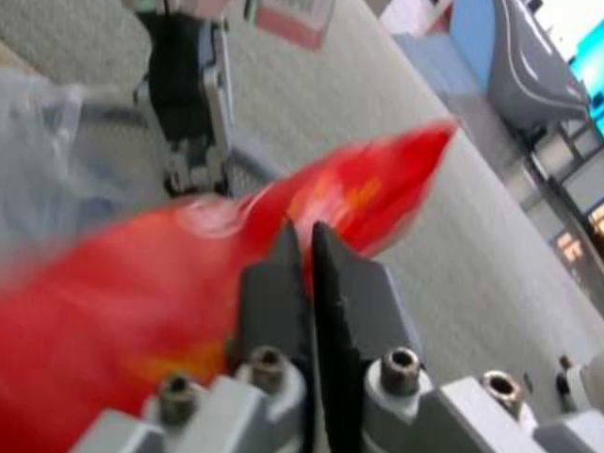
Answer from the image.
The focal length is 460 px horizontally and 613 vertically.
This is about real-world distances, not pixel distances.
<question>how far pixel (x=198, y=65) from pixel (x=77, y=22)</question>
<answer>~617 mm</answer>
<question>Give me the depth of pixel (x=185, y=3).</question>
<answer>~192 mm</answer>
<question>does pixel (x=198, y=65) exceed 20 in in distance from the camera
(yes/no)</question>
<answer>no</answer>
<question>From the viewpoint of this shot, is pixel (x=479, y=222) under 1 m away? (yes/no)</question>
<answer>no</answer>
